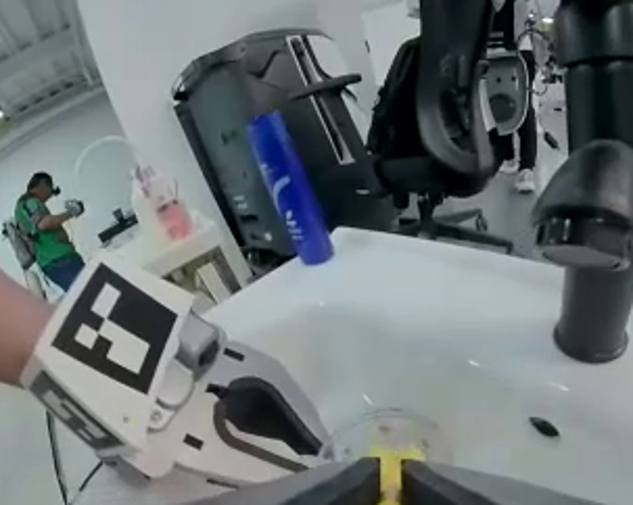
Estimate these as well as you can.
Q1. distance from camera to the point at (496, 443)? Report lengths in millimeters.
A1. about 161 mm

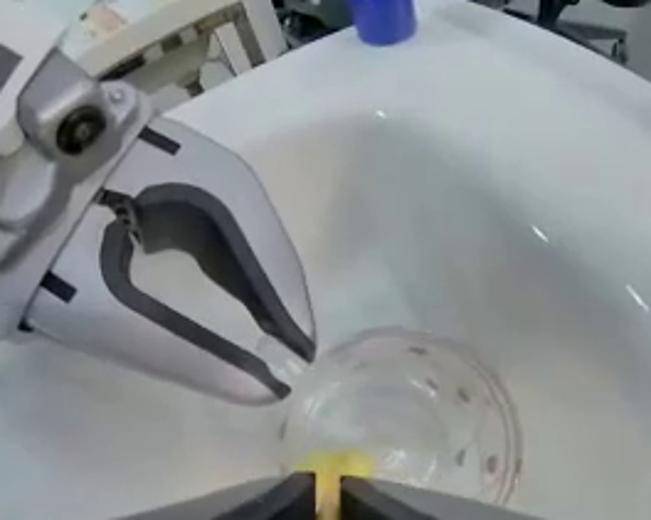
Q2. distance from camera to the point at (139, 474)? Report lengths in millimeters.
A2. about 171 mm

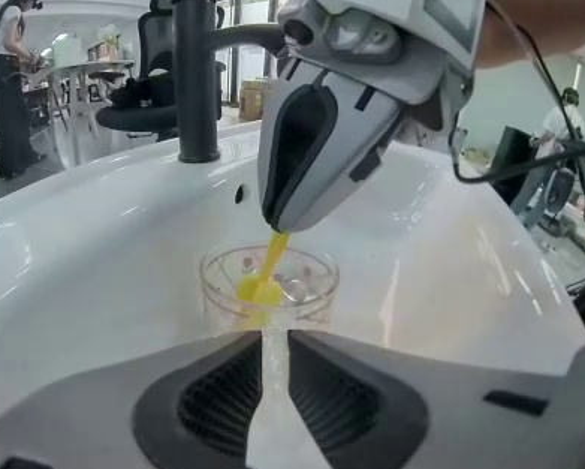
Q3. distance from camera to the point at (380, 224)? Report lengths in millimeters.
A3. about 369 mm

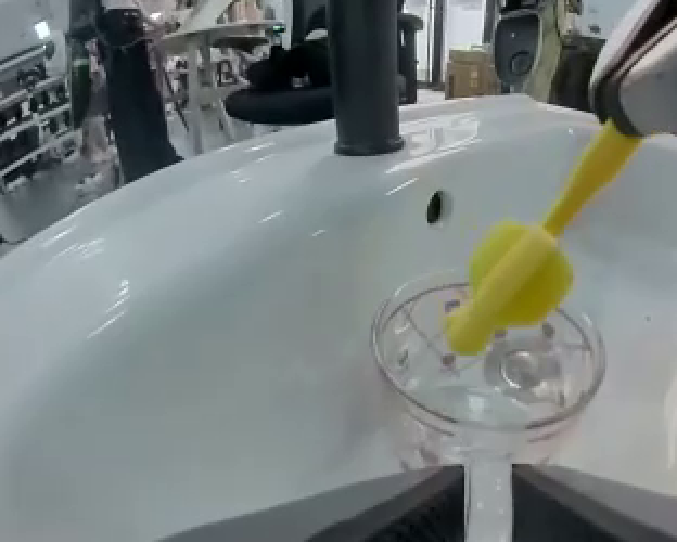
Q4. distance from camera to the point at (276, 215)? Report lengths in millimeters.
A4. about 155 mm

